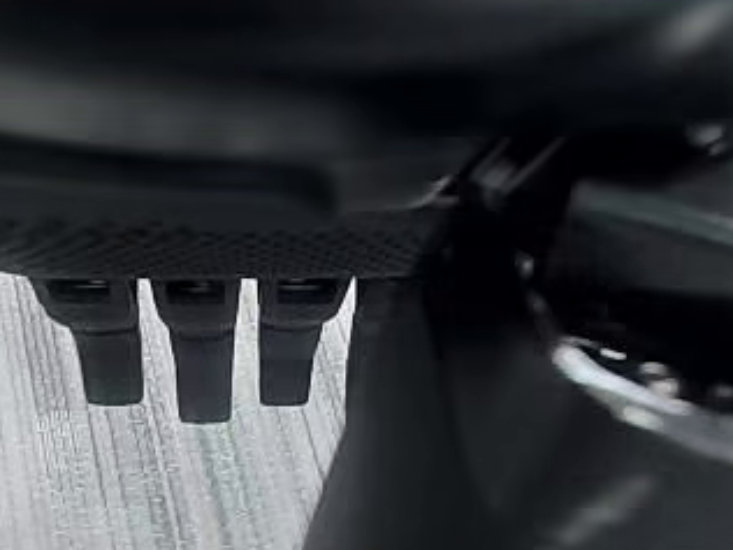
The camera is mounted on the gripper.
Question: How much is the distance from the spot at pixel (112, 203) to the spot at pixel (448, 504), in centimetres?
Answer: 4.2 cm

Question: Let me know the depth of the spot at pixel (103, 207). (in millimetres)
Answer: 66 mm

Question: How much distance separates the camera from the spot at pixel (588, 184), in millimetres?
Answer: 60 mm

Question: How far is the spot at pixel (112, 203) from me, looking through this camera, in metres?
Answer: 0.065 m

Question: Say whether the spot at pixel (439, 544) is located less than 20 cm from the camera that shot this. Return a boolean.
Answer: true

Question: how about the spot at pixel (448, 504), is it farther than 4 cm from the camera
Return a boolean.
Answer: true

